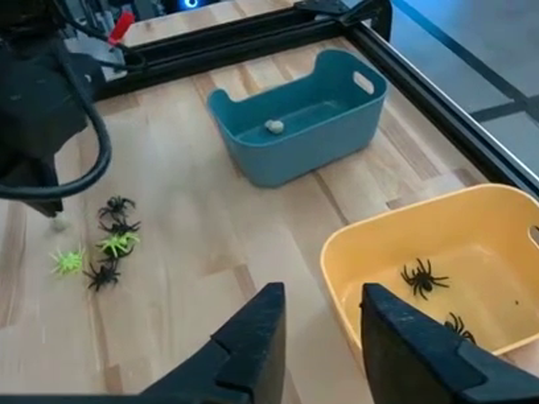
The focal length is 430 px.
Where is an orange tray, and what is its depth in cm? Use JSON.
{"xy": [494, 243], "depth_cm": 32.1}
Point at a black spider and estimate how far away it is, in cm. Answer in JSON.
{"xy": [420, 279], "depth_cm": 31.7}
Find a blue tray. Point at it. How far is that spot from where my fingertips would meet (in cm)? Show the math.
Where the fingertips would meet: at (332, 305), depth ≈ 10.9 cm
Blue tray: at (326, 104), depth ≈ 45.9 cm
Ahead = object depth - fingertip depth = 45.9 - 10.9 = 35.0 cm
Right of the fingertips ≈ 2.8 cm
Down from the fingertips ≈ -15.5 cm
Total distance = √(ahead² + right² + down²) = √(35.0² + 2.8² + (-15.5)²) = 38.4 cm
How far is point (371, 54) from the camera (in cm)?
51.1
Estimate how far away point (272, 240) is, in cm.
35.8
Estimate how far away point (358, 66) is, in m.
0.417
